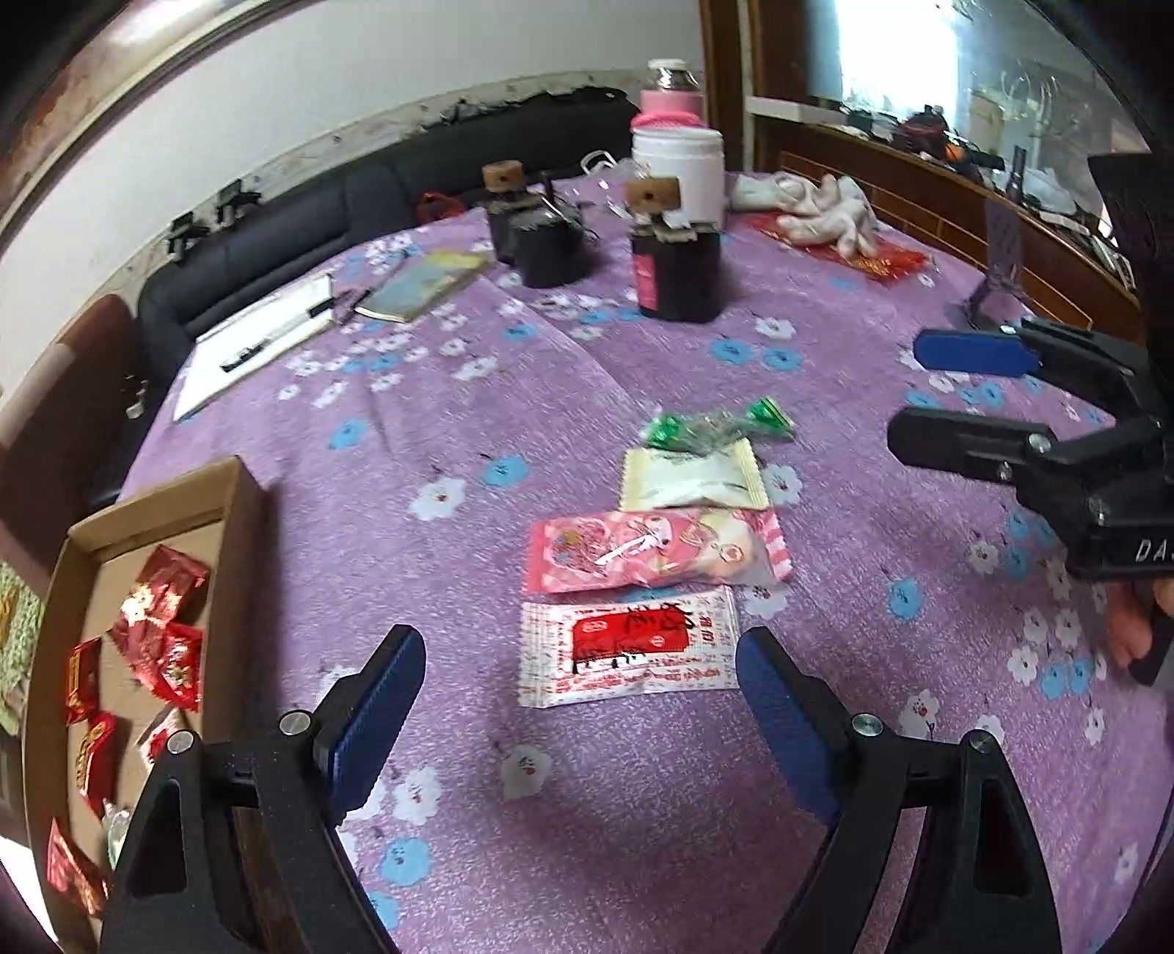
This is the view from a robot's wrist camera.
Is the pixel column number of the cardboard tray located at (210, 511) lower than that of the image's centre column?
Answer:
Yes.
Suppose I mirror this picture across its horizontal axis. Would the cardboard tray located at (210, 511) then appear on the right or left?
Answer:
Left.
